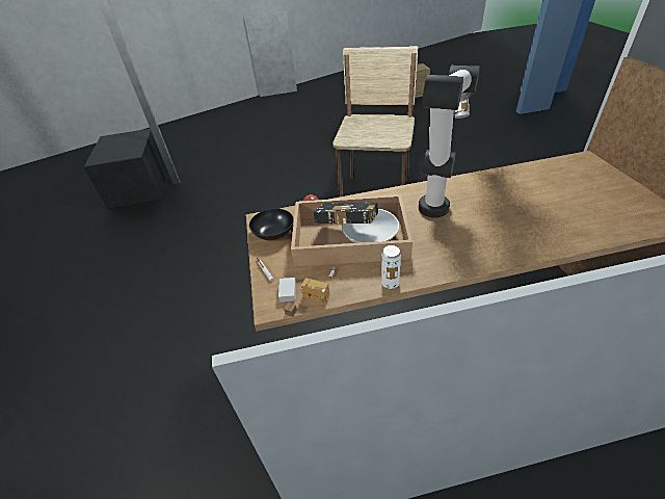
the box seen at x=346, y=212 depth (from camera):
1.25 metres
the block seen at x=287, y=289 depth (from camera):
1.15 metres
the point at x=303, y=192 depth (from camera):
2.67 metres
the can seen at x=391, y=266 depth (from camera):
1.09 metres
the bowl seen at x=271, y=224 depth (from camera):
1.43 metres
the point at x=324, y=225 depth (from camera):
1.41 metres
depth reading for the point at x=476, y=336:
0.70 metres
